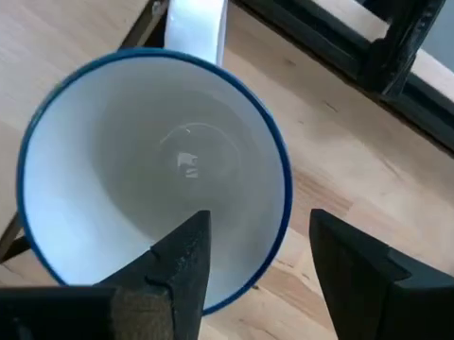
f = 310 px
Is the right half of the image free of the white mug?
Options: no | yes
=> yes
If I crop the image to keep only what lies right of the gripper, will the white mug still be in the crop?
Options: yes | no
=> no
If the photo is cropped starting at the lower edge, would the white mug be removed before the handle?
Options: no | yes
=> yes
